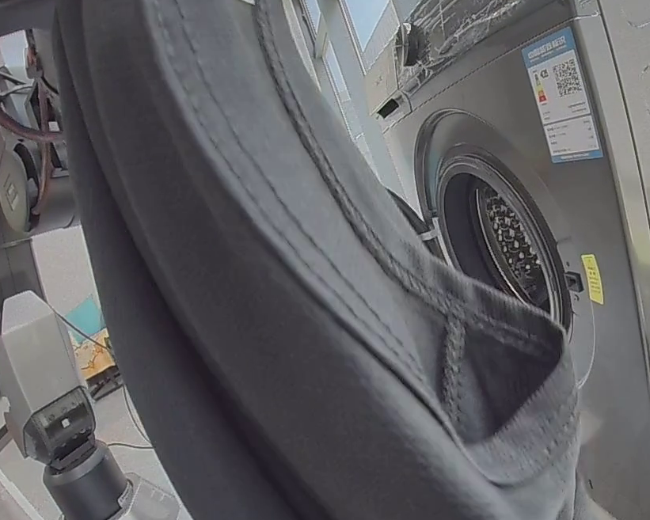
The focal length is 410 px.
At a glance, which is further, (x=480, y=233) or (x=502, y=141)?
(x=480, y=233)

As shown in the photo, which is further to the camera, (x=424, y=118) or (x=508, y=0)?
(x=424, y=118)

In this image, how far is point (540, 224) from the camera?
1.374 ft

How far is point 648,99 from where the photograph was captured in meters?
0.266

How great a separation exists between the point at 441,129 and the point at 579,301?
1.040 feet

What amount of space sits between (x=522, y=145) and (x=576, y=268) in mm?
147

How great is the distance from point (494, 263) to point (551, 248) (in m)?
0.359

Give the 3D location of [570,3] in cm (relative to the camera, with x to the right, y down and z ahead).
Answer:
(16.7, -20.8, 25.3)

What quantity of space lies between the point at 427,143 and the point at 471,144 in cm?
15.1

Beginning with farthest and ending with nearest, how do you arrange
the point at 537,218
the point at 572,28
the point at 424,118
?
1. the point at 424,118
2. the point at 537,218
3. the point at 572,28

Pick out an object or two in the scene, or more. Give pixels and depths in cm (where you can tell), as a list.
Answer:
- washing machine [644,160]: 27.6 cm
- hem [484,396]

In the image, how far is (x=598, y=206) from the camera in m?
0.308

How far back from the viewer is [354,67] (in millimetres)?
3298

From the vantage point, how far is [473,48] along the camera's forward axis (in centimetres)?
39.4

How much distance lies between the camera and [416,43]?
1.706ft

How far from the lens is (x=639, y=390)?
0.336 metres

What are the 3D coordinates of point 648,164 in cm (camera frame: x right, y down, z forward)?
(26.8, -9.3, 27.7)

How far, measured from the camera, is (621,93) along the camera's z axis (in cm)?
26.6
